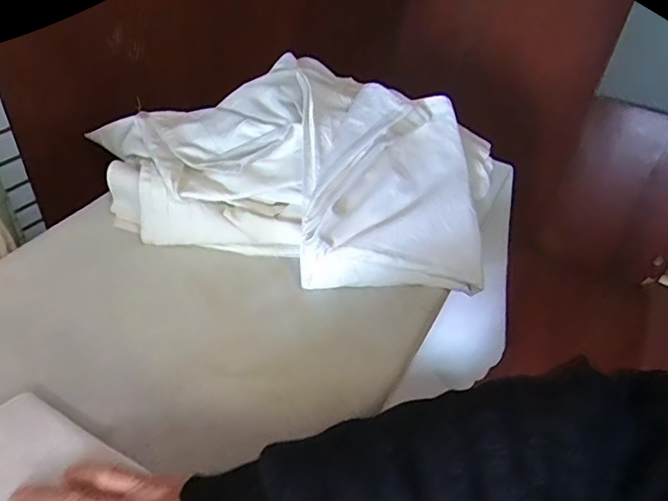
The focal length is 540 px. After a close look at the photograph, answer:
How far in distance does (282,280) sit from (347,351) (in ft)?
0.340

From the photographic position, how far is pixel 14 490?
0.341 meters

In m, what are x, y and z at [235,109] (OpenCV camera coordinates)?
(-0.114, -0.163, 0.622)

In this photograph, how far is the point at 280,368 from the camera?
44.8cm

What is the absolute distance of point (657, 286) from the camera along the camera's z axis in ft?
5.087

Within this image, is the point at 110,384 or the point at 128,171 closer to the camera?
the point at 110,384

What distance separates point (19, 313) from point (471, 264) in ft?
1.398

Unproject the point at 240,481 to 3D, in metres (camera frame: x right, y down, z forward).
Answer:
(-0.051, 0.125, 0.291)

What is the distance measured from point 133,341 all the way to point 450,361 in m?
0.603

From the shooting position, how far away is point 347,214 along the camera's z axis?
0.520 meters

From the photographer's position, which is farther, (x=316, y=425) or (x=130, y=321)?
(x=130, y=321)

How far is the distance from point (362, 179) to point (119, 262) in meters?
0.256

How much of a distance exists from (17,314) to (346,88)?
465 millimetres

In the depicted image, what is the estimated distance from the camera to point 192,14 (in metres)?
1.047

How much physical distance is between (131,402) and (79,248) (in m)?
0.208

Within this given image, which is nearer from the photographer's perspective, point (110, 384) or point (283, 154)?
point (110, 384)

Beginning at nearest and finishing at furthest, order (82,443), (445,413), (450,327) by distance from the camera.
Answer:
(445,413) < (82,443) < (450,327)

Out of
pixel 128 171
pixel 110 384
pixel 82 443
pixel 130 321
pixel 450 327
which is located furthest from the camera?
pixel 450 327

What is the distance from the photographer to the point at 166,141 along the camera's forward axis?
0.605 metres

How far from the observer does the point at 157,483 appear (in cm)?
32.0

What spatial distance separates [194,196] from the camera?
0.544 m

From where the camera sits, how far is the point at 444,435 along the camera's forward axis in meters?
0.310

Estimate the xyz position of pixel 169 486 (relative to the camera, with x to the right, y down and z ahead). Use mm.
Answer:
(-96, 138, 314)
